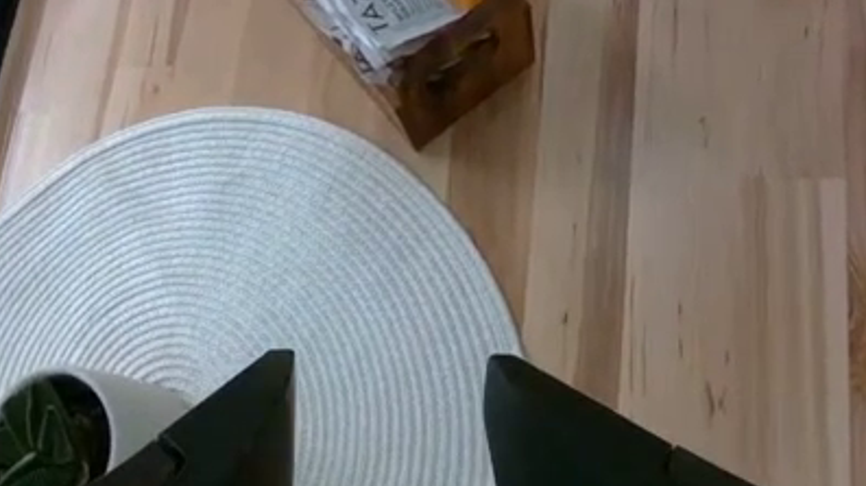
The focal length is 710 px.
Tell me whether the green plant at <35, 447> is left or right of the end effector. Compared with the jaws, the green plant at <35, 447> is off to the left.
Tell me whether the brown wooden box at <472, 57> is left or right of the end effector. Compared with the jaws, the brown wooden box at <472, 57> is off to the right.
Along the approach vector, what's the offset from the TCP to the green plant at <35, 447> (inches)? The forward offset of the green plant at <35, 447> from the gripper's fingertips along the tool axis is 6.3 inches.
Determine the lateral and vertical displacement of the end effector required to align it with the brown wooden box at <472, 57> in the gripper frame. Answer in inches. To center the brown wooden box at <472, 57> on the tool axis, the gripper moves 2.0 inches right and 1.4 inches up.
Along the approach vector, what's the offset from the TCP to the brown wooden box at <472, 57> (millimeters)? Only counting the approach direction, the brown wooden box at <472, 57> is forward of the fingertip plane by 248 millimeters.
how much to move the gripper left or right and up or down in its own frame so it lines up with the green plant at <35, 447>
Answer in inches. To line the gripper up with the green plant at <35, 447> in its own frame, it should move 5.5 inches left and 4.7 inches down.
